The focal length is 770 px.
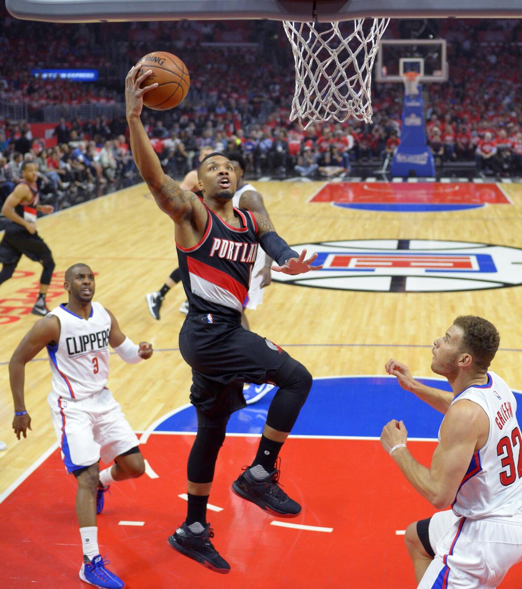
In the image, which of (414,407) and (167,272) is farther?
(167,272)

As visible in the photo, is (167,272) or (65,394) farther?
(167,272)

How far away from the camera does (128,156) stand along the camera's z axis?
22.9 m

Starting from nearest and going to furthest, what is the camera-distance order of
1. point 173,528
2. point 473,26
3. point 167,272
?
1. point 173,528
2. point 167,272
3. point 473,26

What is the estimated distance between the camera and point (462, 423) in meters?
2.96

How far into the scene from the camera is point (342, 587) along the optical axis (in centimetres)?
384

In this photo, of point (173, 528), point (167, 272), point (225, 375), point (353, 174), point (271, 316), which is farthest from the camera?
point (353, 174)

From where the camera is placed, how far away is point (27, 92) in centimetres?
2709

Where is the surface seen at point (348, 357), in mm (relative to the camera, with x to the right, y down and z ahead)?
(837, 607, 7395)

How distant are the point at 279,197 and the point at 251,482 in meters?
14.8

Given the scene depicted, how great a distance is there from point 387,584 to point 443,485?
1183 millimetres

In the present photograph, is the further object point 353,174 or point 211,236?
point 353,174

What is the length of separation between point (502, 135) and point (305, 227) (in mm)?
10988

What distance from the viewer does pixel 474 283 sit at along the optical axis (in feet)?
33.1

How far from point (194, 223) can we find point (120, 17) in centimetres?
144

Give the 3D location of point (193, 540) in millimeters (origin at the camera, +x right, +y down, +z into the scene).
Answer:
(-338, 1224, 3846)

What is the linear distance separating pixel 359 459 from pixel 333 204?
12.2 m

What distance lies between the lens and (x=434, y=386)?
257 inches

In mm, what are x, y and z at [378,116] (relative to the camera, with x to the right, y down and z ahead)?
(3915, -5940, 25812)

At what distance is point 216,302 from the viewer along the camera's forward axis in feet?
12.2

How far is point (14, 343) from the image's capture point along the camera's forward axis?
7883mm

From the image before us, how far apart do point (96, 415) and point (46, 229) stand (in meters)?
10.6

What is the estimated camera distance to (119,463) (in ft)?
14.4
